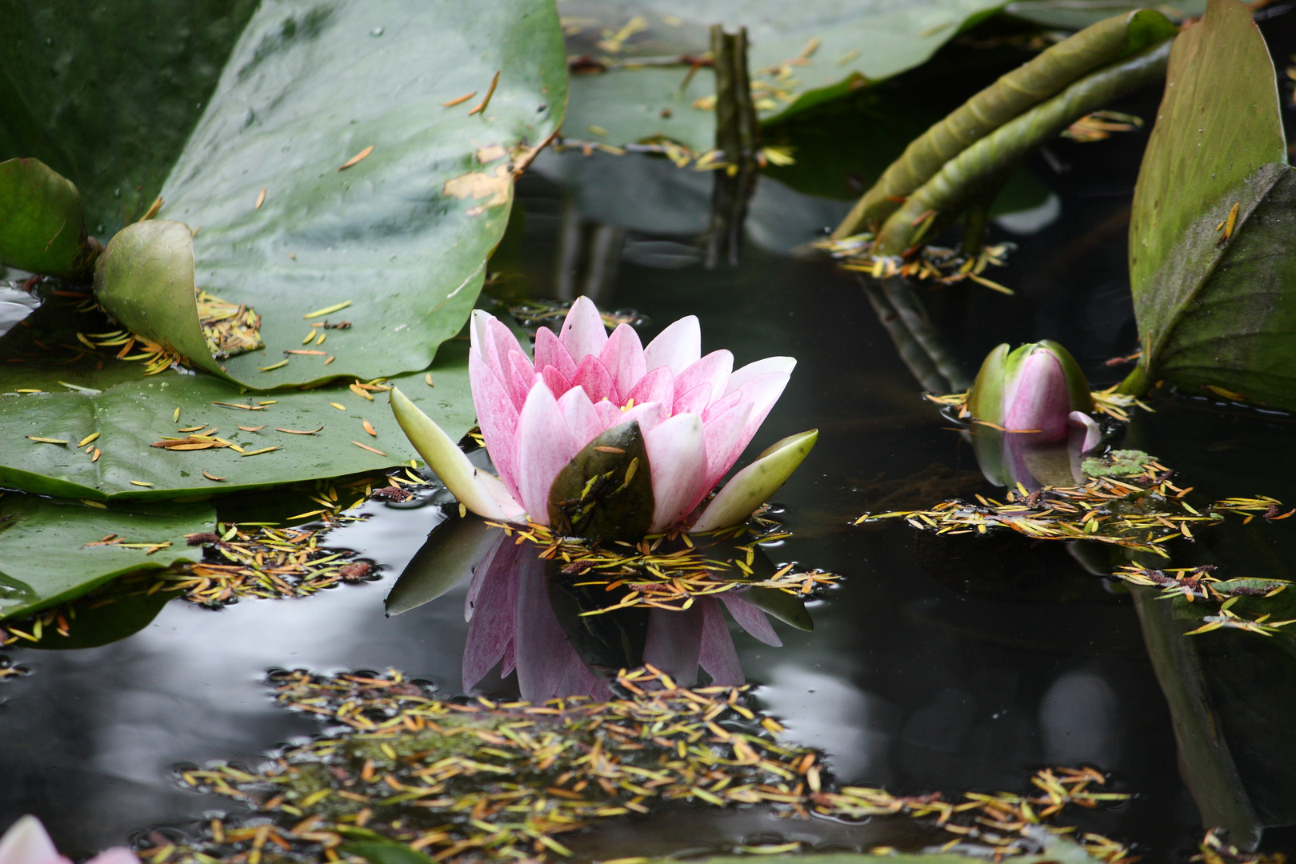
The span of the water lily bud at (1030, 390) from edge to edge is 1.5 inches.
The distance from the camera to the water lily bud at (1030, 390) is 18.0 inches.
